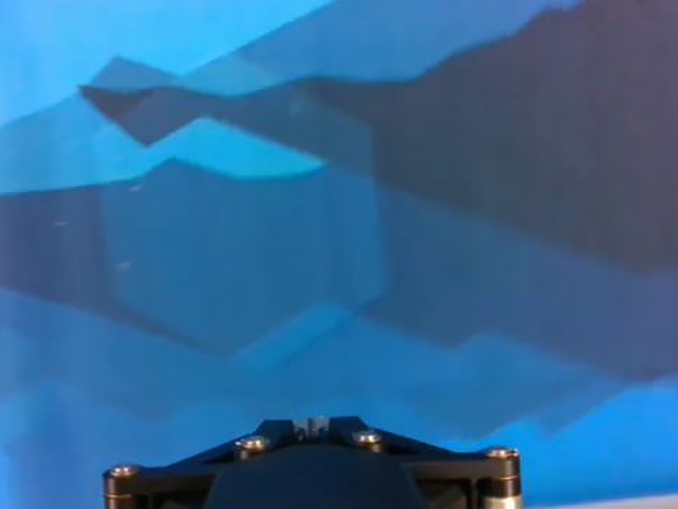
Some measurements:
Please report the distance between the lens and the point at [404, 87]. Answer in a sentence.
In this image, the depth of the point at [404, 87] is roughly 15.3 inches.
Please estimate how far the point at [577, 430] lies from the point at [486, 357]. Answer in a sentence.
The Euclidean distance from the point at [577, 430] to the point at [486, 357] measures 2.9 inches.
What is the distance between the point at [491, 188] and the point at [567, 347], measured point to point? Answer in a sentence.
The actual distance between the point at [491, 188] and the point at [567, 347] is close to 4.4 inches.
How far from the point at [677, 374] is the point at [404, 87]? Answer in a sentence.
The direct distance between the point at [404, 87] and the point at [677, 374] works out to 9.7 inches.
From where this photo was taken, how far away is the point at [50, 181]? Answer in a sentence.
The distance from the camera to the point at [50, 181] comes out to 15.3 inches.
